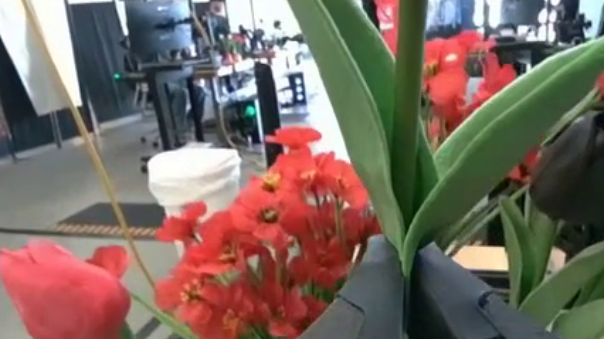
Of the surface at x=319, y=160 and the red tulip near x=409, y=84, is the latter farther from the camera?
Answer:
no
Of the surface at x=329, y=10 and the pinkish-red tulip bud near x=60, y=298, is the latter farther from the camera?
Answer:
yes
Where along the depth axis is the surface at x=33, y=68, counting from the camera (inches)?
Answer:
approx. 202.3 in
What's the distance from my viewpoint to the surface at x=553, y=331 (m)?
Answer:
approx. 0.191 m
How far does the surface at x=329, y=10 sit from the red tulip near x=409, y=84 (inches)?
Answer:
approx. 0.9 in
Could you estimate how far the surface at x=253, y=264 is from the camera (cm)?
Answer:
approx. 22.6 cm
